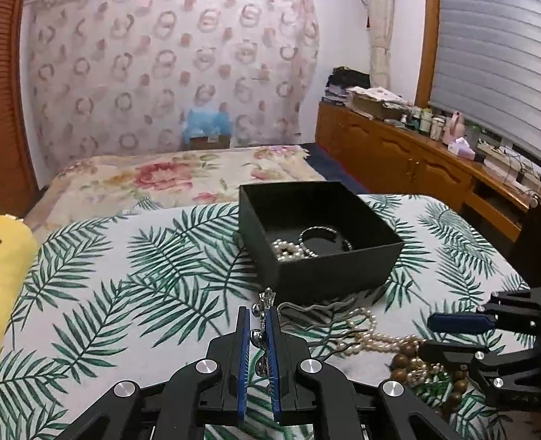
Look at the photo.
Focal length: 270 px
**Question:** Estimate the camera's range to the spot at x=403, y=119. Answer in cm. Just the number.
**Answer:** 160.4

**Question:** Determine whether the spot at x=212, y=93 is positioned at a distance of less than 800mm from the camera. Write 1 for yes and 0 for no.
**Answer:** 0

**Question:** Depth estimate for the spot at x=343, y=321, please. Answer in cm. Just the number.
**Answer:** 20.9

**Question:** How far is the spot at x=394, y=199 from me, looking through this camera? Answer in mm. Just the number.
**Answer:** 424

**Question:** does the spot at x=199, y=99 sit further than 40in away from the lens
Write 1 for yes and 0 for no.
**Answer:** 1

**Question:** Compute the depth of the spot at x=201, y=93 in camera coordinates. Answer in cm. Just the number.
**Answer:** 183.0

